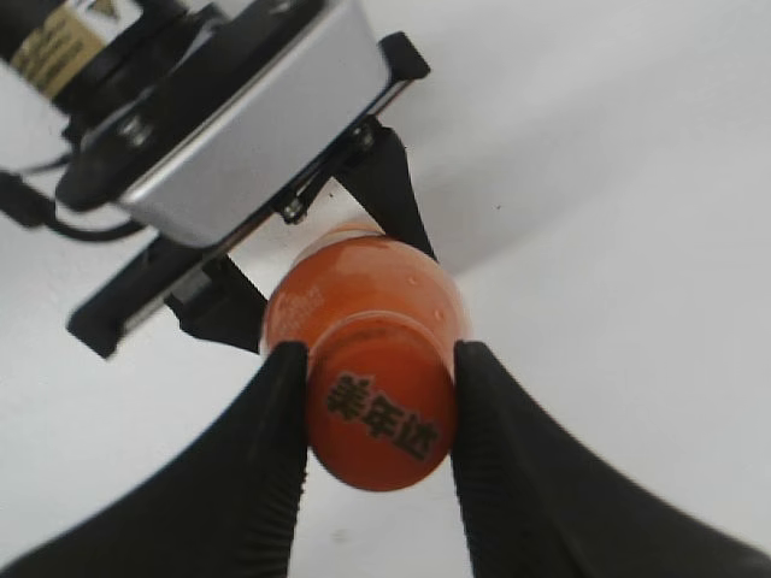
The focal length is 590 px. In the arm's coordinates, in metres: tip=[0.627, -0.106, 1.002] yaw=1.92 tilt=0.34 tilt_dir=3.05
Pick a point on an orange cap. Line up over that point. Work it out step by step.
Orange cap: pixel (380, 417)
Spot straight below the gripper: (382, 391)
Offset right in the picture ≈ -0.003 m
Offset up in the picture ≈ 0.000 m
Picture right, in the arm's axes = (cos(yaw), sin(yaw)) = (cos(1.92), sin(1.92)) = (-0.342, 0.940)
Picture up, in the arm's axes = (-sin(yaw), cos(yaw)) = (-0.940, -0.342)
Move = offset right · picture right + offset up · picture up = -0.003 · (-0.342, 0.940) + 0.000 · (-0.940, -0.342) = (0.001, -0.003) m
Goal = tip + move = (0.627, -0.106) + (0.001, -0.003) = (0.628, -0.109) m
Distance to move = √(0.001² + (-0.003)²) = 0.003 m
Lined up before moving (within 0.02 m)? 0.003 < 0.02, so yes
